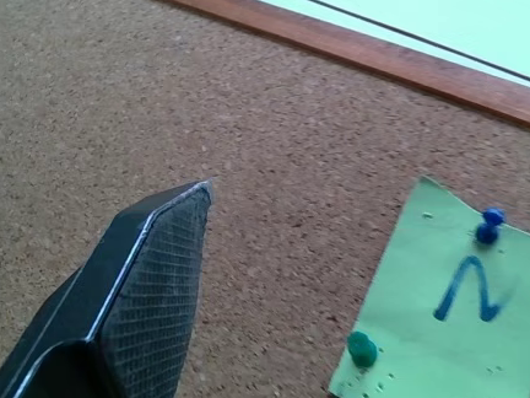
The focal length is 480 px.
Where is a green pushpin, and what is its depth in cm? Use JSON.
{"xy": [362, 348], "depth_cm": 13.8}
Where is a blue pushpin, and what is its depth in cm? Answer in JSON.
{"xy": [487, 231], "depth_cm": 15.5}
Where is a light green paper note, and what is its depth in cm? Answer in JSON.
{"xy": [458, 372], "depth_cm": 13.5}
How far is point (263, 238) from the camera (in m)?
0.164
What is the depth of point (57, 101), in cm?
20.9
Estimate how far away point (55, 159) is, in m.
0.191
